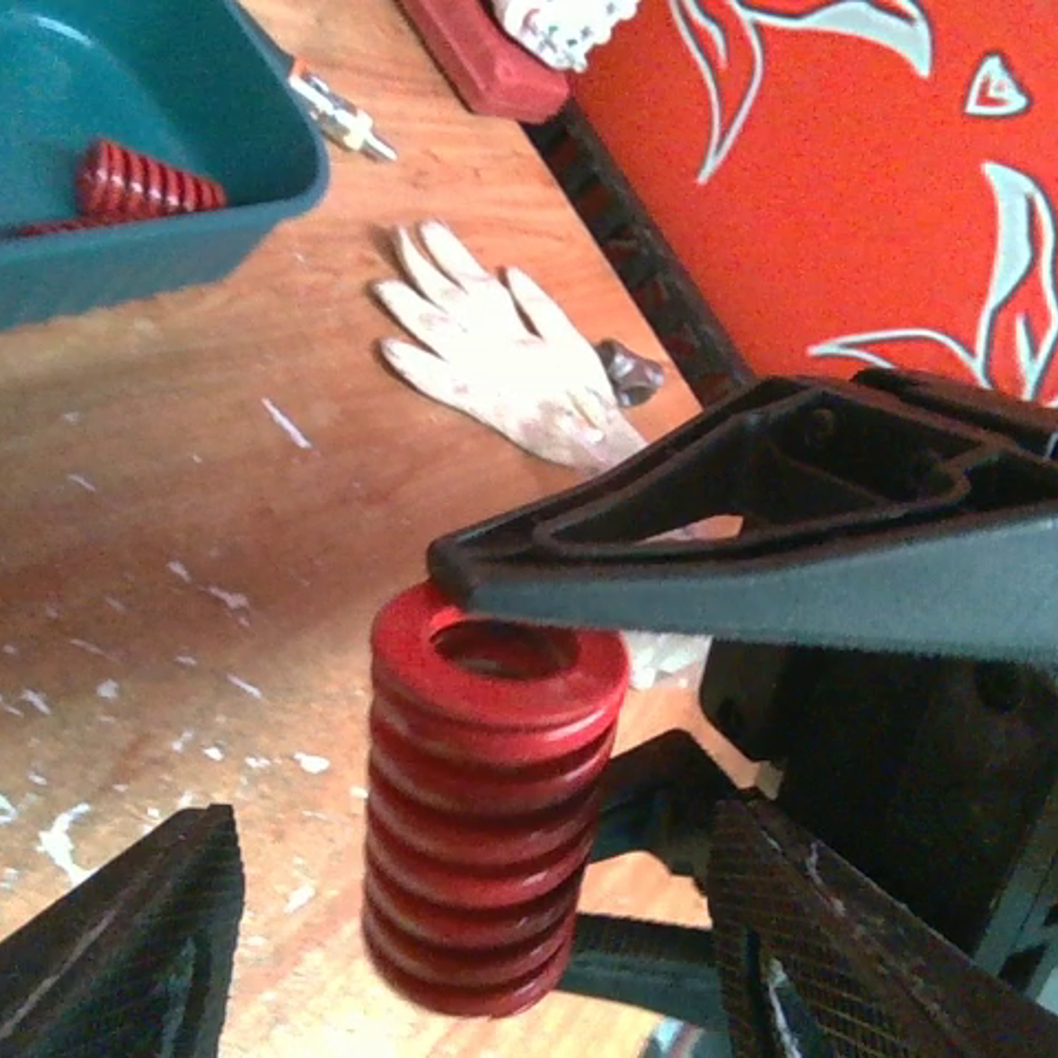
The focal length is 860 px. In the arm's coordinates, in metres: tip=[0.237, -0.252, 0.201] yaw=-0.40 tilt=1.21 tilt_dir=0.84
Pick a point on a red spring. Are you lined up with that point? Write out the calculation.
Red spring: pixel (492, 717)
Going straight down, the gripper lands at: (473, 841)
Error right in the picture ~ -0.008 m (measured in the arm's xy plane; from this camera angle, the point appears right of the landing spot)
Error up in the picture ~ 0.009 m
Picture right, in the arm's axes = (cos(yaw), sin(yaw)) = (cos(-0.40), sin(-0.40)) = (0.921, -0.389)
Picture up, in the arm's axes = (-sin(yaw), cos(yaw)) = (0.389, 0.921)
Move = error right * picture right + error up * picture up = -0.008 * (0.921, -0.389) + 0.009 * (0.389, 0.921) = (-0.004, 0.011) m
Target = tip + move = (0.237, -0.252) + (-0.004, 0.011) = (0.233, -0.241) m
Length of the move = sqrt((-0.004)**2 + 0.011**2) = 0.012 m
Lined up (within 0.02 m)? 0.012 < 0.02, so yes
